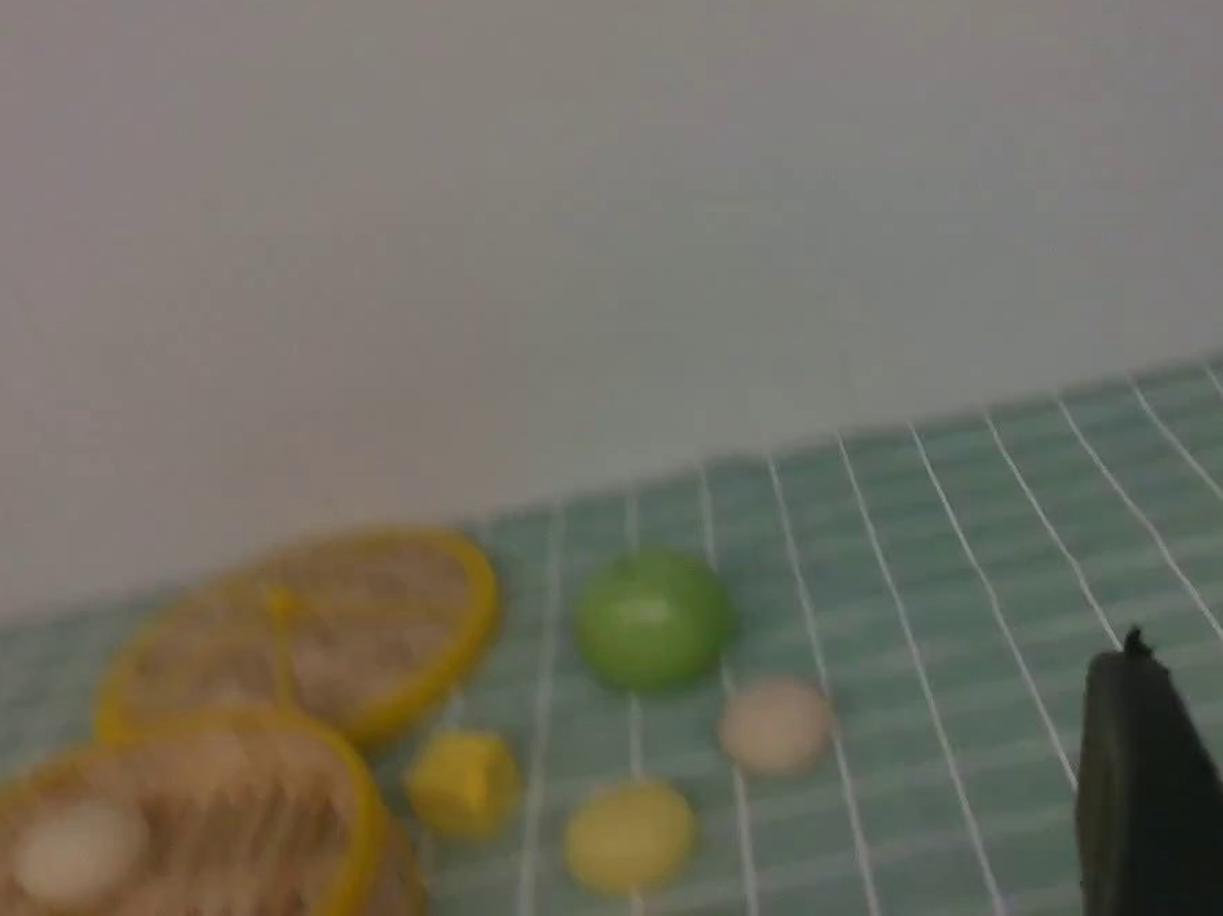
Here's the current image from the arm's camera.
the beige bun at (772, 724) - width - 5.5 centimetres
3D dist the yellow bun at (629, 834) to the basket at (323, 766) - 15.2 centimetres
